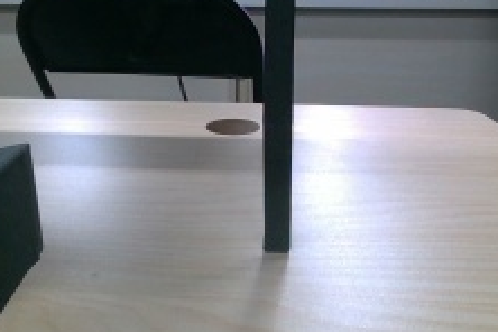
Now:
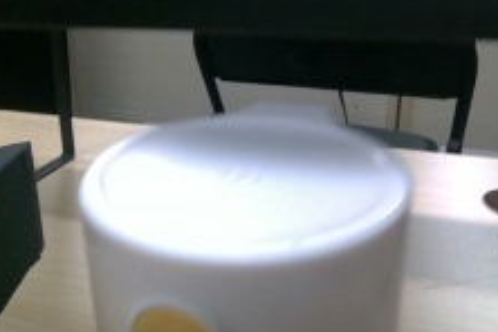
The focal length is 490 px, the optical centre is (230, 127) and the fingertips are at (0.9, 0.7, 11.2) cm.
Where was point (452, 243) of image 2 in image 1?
[177, 148]
